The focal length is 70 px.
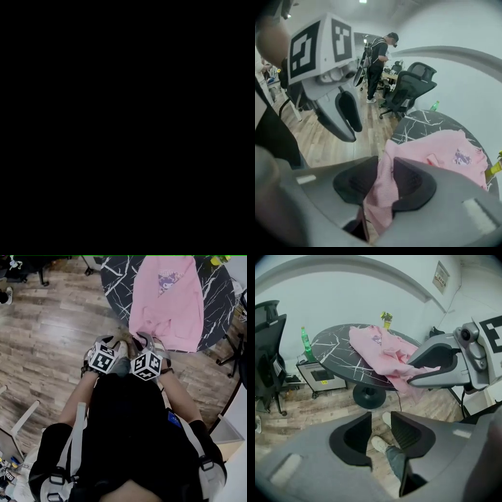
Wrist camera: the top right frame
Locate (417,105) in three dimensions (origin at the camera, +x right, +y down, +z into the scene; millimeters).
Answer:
(807, -377, 1344)

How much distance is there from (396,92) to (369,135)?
2.370ft

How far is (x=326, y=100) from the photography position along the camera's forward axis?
0.300ft

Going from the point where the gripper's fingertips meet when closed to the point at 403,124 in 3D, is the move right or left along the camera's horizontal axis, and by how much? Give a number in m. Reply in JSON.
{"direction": "right", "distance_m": 0.085}

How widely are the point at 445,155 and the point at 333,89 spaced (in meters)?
0.308

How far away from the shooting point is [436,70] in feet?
2.636

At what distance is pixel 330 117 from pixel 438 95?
1320 mm

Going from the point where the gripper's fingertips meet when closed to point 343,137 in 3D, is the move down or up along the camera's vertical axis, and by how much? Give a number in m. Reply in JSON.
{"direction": "up", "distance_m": 0.026}

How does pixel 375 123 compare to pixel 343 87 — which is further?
pixel 375 123

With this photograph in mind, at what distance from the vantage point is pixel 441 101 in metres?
0.826

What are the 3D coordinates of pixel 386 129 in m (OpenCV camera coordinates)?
(0.132, 0.109, 1.208)

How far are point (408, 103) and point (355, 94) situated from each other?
1.052 metres

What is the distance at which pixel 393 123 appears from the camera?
135.3 cm

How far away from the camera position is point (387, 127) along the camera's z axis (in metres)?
1.253

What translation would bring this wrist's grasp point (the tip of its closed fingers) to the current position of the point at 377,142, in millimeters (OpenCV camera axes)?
(-26, 217, 902)

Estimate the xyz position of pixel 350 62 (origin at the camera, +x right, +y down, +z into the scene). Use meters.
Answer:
(-0.047, -0.097, 0.093)

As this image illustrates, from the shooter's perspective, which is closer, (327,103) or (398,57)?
(327,103)

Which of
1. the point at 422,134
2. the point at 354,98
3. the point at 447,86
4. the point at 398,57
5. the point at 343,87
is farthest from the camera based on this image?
the point at 398,57

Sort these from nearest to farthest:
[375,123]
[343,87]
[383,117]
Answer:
[343,87] → [375,123] → [383,117]

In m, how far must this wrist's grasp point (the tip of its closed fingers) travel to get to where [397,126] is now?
0.155

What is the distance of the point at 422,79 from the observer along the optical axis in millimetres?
604

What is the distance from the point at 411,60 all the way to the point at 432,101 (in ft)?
4.376

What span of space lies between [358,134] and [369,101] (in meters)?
0.952

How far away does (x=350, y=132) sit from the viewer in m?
0.132

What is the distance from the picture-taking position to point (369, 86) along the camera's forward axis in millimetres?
1459

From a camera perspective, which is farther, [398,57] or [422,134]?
[398,57]

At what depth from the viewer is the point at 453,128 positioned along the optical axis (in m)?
0.299
